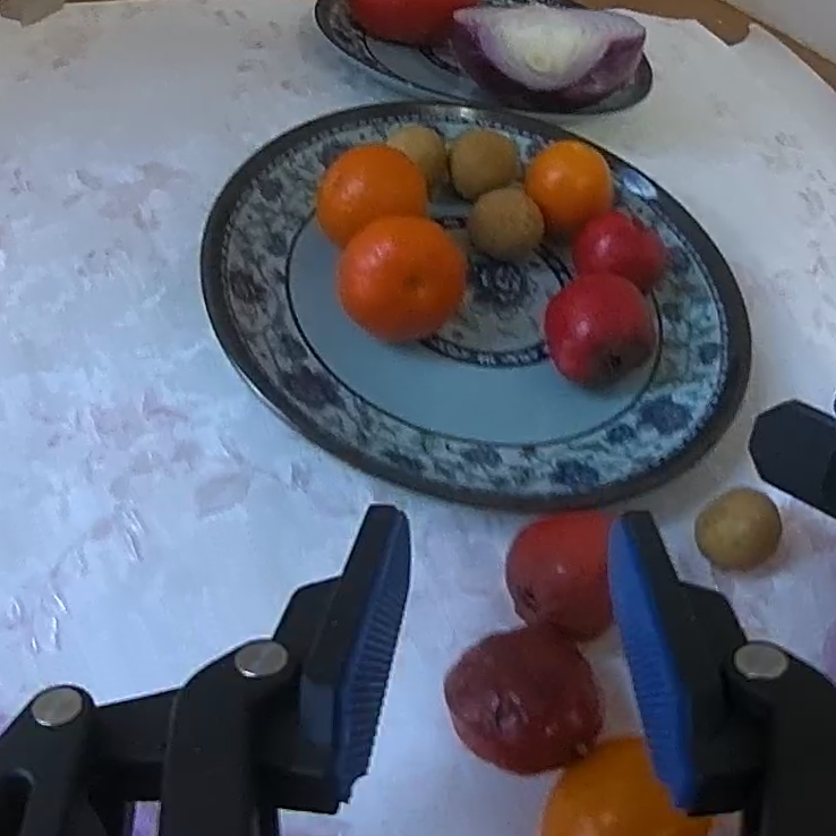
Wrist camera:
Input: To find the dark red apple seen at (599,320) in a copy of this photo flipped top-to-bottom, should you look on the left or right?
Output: right
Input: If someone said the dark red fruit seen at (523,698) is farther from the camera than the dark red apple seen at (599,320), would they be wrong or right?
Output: wrong
